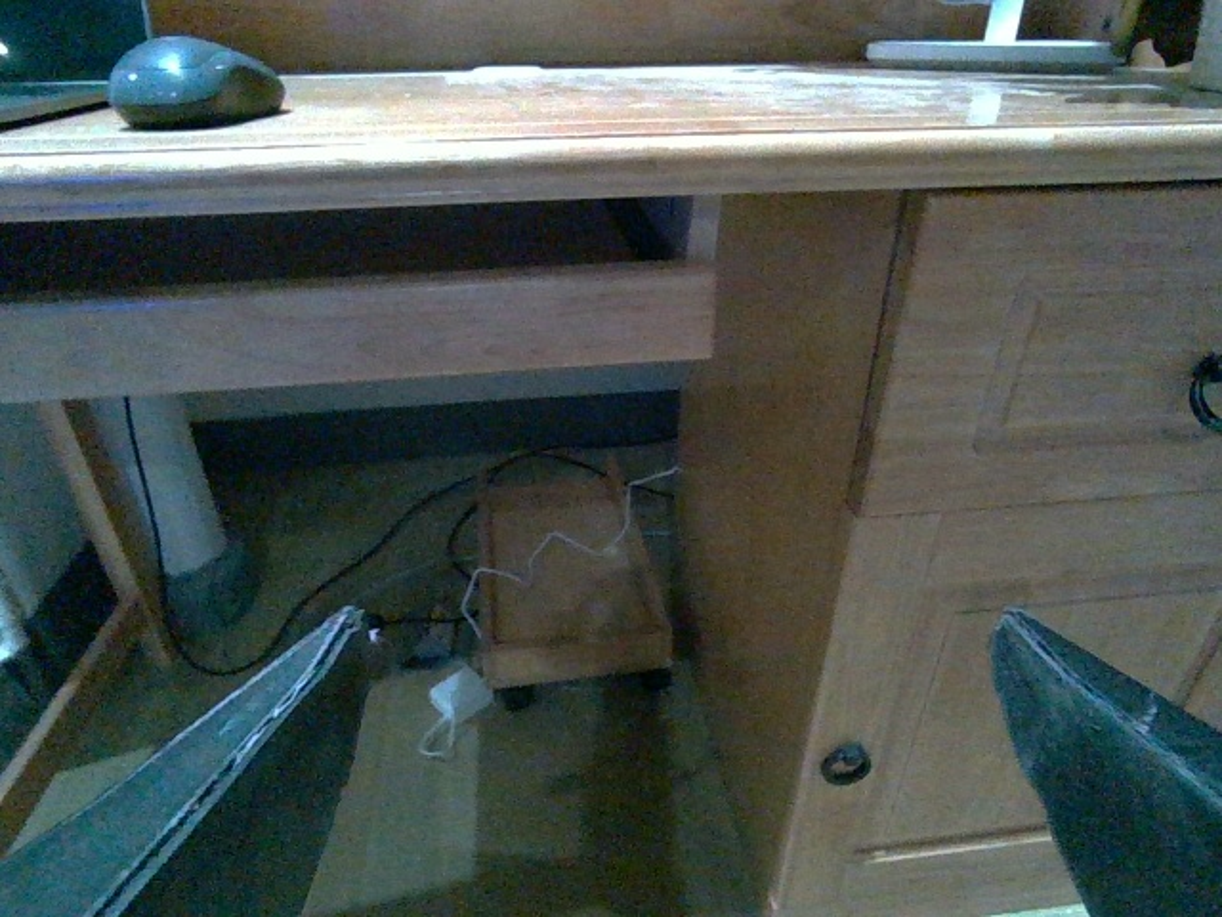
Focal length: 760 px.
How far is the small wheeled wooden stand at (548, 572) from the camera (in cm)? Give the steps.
Real size: about 25.2 cm
Edges: (478, 582), (649, 560)
Size in the image = sqrt((649 - 478)^2 + (582 - 560)^2) = 172 px
Depth = focal length * real size / size in the image = 760 * 25.2 / 172 = 111.3 cm
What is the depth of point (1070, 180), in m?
0.363
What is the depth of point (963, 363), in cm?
42.4
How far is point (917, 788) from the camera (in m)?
0.632
